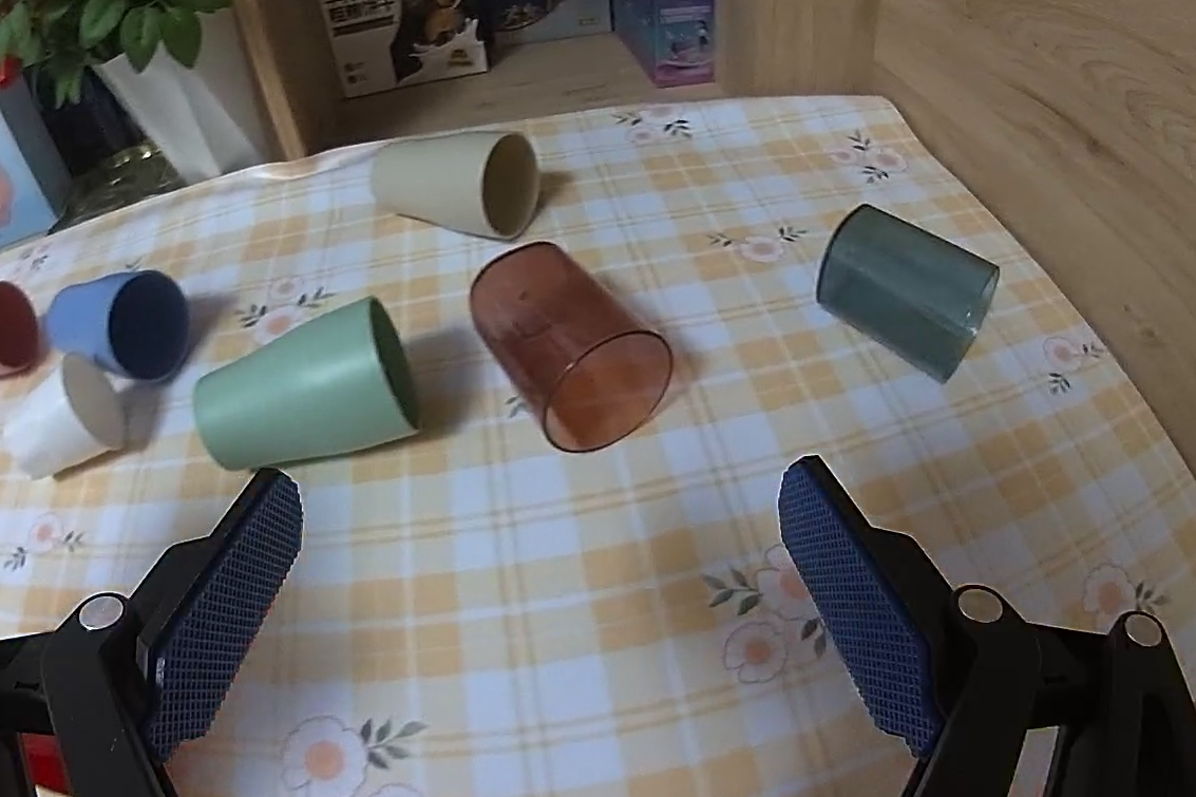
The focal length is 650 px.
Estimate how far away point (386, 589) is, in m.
0.265
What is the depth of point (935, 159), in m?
0.469
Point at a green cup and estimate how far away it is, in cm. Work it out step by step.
Location: (324, 391)
Opposite edges: (282, 335), (323, 458)
Span in the image = √((323 − 282)² + (458 − 335)²) = 130 px
Actual span ≈ 6.2 cm
Distance = focal length × actual span / span in the image = 650 × 6.2 / 130 = 31.0 cm
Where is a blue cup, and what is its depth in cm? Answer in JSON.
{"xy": [131, 323], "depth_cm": 35.6}
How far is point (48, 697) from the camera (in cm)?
5.0
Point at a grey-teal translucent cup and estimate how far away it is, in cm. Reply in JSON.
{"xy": [905, 285], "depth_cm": 29.8}
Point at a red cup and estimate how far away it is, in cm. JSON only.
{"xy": [583, 361], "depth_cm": 27.3}
